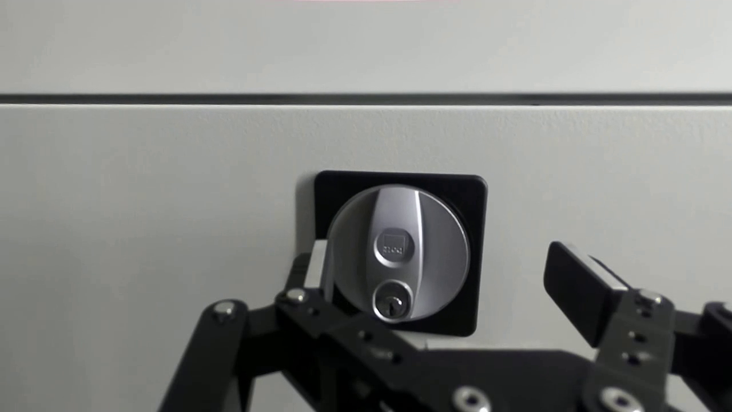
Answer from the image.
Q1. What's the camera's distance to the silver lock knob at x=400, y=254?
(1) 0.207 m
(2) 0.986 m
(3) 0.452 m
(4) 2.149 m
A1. (1) 0.207 m

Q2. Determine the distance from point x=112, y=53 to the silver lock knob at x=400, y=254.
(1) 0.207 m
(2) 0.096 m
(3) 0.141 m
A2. (1) 0.207 m

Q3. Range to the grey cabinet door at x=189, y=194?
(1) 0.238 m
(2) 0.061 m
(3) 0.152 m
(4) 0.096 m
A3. (1) 0.238 m

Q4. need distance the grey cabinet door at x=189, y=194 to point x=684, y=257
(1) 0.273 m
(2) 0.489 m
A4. (1) 0.273 m

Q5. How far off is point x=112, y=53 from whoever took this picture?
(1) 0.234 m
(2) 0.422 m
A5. (1) 0.234 m

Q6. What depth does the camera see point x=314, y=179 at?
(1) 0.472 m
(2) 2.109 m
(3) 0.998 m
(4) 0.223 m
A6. (4) 0.223 m

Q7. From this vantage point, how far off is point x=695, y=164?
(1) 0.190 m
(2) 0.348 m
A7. (1) 0.190 m

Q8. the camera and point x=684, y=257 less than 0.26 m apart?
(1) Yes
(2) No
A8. (1) Yes

